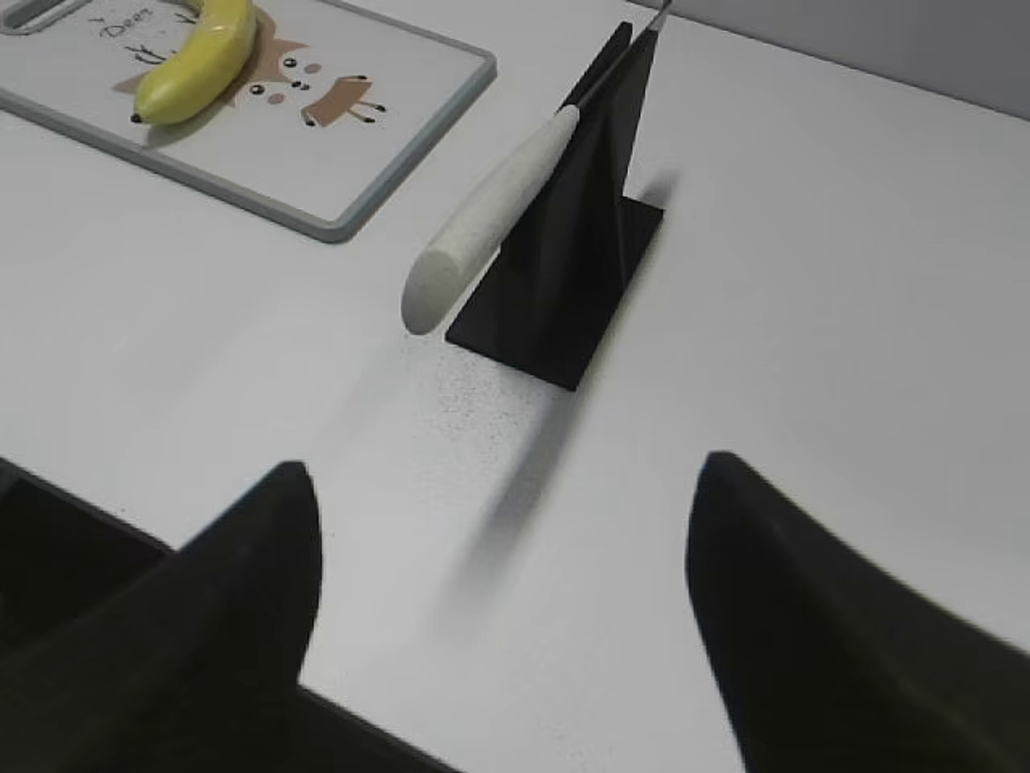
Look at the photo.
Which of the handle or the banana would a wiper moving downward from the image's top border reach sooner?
the banana
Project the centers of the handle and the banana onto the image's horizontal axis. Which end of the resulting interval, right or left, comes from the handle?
right
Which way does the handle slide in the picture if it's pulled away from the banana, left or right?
right
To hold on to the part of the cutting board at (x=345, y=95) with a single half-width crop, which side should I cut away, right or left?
right
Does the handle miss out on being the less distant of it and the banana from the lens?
no
